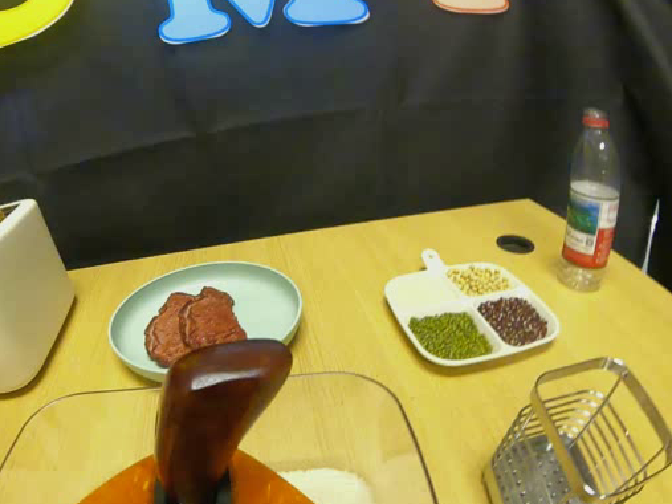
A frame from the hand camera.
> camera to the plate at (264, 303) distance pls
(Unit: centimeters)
about 44.9 cm
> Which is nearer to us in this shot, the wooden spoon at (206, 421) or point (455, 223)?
the wooden spoon at (206, 421)
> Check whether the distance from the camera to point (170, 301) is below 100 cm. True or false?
true
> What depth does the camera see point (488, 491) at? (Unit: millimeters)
about 238 mm
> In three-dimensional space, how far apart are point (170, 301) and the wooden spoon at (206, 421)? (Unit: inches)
about 15.5 in
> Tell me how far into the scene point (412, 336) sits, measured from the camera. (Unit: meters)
about 0.381 m
